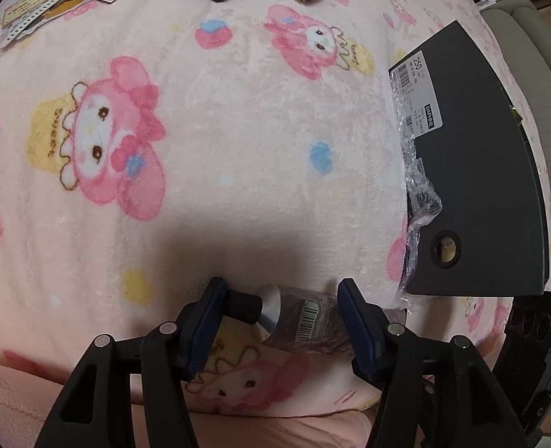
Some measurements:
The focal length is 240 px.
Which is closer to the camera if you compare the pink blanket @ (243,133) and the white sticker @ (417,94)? The pink blanket
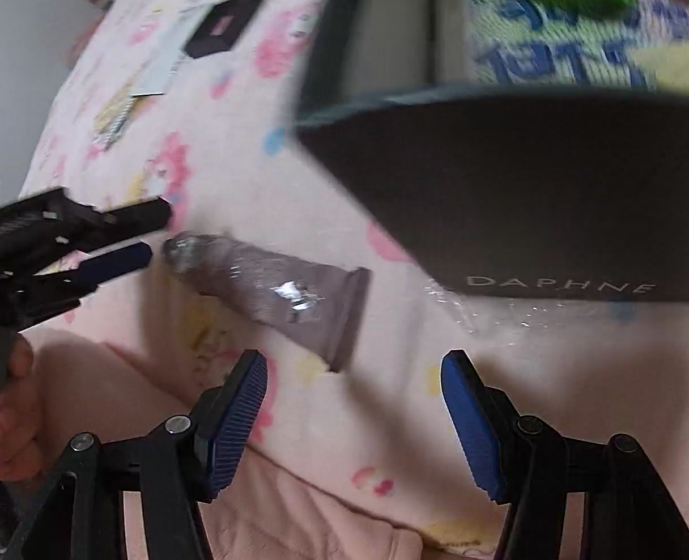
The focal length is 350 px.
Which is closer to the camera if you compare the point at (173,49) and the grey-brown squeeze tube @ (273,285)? The grey-brown squeeze tube @ (273,285)
